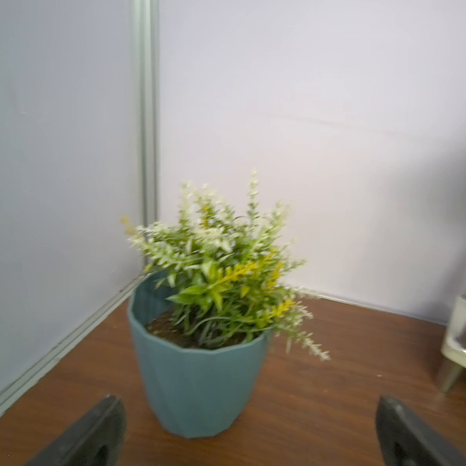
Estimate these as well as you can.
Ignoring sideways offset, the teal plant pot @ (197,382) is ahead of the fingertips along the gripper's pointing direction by 8 cm.
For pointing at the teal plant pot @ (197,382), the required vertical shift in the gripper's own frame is down.
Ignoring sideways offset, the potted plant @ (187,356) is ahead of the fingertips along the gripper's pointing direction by 8 cm.
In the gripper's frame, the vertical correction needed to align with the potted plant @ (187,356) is 6 cm down.
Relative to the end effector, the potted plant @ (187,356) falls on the left.
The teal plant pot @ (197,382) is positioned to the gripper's left.
